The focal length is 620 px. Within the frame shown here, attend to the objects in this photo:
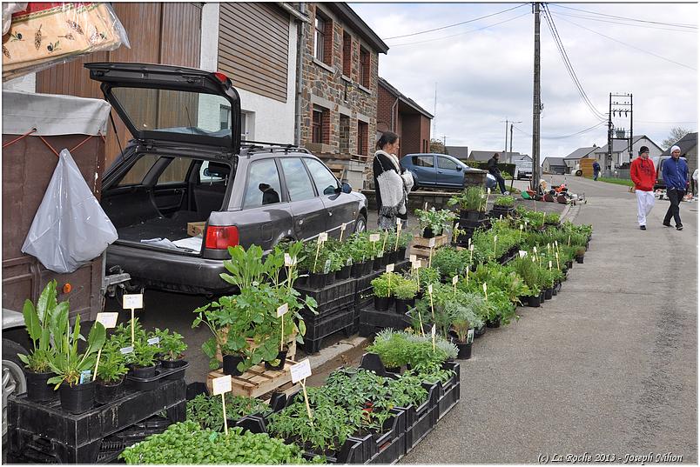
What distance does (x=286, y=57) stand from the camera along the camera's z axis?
15.3 metres

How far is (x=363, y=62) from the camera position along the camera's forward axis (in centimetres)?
2231

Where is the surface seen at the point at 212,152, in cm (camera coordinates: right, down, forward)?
(-139, -82, 626)

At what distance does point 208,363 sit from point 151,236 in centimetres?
186

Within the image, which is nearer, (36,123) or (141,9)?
(36,123)

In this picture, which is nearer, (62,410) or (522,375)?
(62,410)

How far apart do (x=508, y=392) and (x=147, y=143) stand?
447 centimetres

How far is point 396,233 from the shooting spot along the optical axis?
8.05 m

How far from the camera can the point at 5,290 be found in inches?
145

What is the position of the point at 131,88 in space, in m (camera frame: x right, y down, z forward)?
(-2.22, -1.48, 6.26)

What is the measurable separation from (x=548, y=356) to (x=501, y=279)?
65.7 inches

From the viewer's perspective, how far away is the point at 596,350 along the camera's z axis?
6000 mm

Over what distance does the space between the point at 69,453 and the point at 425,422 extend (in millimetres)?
2096

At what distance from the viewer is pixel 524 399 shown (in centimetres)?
474

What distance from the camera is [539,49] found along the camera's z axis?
23.5 m

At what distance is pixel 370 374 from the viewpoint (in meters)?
4.09

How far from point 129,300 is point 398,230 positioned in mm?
3851

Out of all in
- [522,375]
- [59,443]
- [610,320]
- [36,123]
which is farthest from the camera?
[610,320]

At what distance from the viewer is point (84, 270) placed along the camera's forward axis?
423cm

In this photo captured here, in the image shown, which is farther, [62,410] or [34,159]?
[34,159]

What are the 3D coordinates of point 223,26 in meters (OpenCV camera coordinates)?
(-2.48, -4.06, 12.08)

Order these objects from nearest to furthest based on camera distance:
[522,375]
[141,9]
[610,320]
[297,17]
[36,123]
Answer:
[36,123], [522,375], [610,320], [141,9], [297,17]

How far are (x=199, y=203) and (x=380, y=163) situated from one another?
2.51 meters
